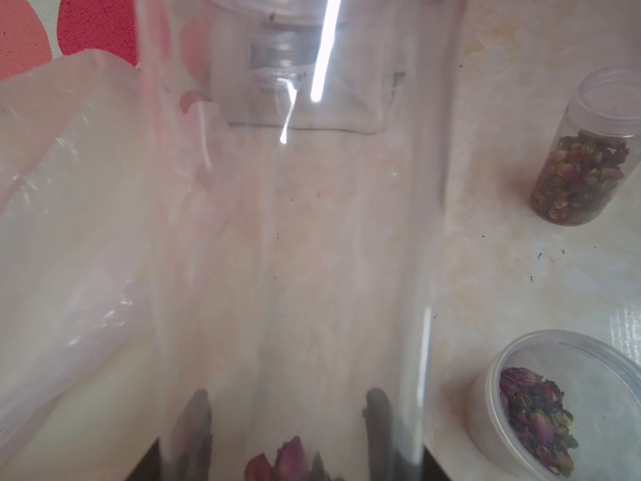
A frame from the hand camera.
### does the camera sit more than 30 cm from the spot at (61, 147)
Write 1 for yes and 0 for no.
0

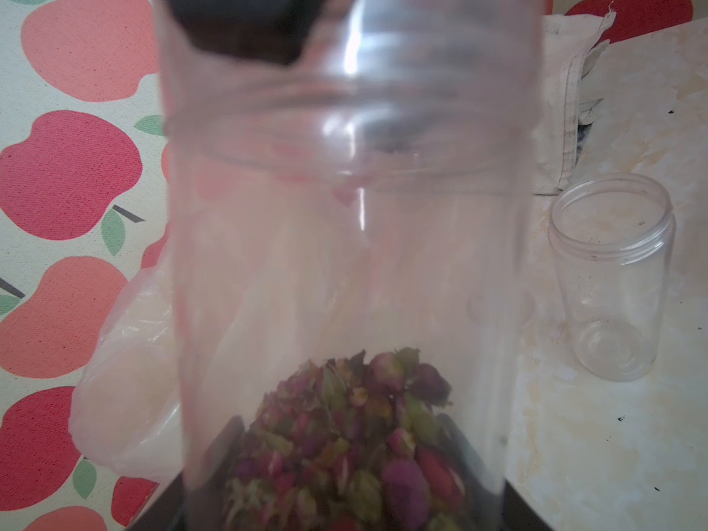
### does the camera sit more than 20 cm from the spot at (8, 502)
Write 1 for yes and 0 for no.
1

